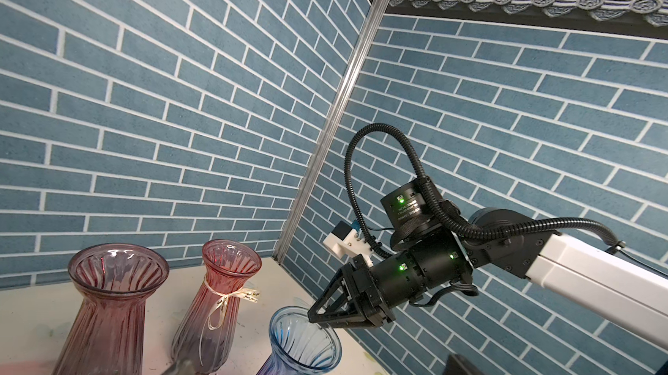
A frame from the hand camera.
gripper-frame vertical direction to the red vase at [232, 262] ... down
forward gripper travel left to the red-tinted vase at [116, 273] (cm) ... 20.2
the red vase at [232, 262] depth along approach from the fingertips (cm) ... 31.2
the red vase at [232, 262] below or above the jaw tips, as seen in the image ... above
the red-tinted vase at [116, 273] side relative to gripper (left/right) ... left
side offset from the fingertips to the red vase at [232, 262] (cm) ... left 14.6
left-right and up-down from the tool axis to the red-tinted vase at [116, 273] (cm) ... left 25.2 and down 11.3
